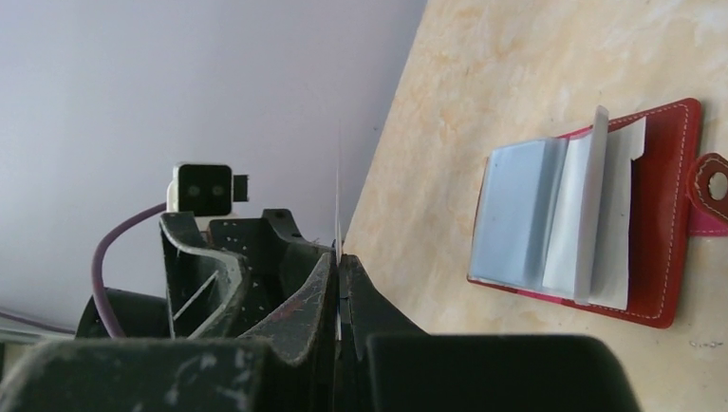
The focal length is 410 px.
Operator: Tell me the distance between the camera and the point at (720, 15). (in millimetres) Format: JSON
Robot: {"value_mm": 190}
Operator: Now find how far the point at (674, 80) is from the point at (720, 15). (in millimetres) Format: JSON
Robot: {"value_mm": 30}
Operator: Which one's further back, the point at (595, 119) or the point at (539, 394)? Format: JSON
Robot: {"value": "point at (595, 119)"}
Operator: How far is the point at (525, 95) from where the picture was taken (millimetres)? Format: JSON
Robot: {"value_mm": 316}
